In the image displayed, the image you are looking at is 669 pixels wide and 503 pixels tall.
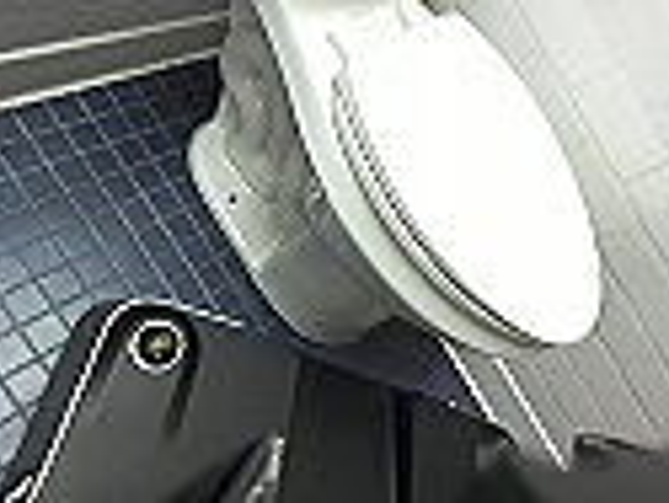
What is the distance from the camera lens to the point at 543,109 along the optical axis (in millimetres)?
747

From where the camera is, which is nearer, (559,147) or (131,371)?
(131,371)

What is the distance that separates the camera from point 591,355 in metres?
0.90

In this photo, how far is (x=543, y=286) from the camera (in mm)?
575

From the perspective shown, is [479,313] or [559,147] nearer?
[479,313]

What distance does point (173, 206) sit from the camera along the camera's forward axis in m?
0.86

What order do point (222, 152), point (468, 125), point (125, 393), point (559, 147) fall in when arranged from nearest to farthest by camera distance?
point (125, 393) < point (468, 125) < point (559, 147) < point (222, 152)

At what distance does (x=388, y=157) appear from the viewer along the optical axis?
49.0 centimetres

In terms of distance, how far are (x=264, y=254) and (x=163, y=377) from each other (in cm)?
41.2

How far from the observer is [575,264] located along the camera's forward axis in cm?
62.6

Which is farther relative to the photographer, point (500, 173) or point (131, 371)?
point (500, 173)

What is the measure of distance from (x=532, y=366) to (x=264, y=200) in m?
0.65

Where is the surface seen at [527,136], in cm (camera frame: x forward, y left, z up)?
(65.6, -26.4, 15.7)

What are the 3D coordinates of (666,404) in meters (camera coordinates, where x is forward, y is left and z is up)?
(0.837, -0.593, -0.273)

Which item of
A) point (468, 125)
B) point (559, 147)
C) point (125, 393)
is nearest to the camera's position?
point (125, 393)

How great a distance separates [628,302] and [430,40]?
0.55m

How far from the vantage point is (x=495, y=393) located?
1.10 metres

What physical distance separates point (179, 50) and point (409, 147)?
0.66 m

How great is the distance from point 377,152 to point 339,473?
0.41 meters

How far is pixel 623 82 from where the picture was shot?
0.66 meters

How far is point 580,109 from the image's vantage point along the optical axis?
710 mm

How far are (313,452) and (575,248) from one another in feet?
1.43

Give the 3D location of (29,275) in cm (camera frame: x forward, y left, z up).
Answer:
(71.5, 45.2, -3.6)
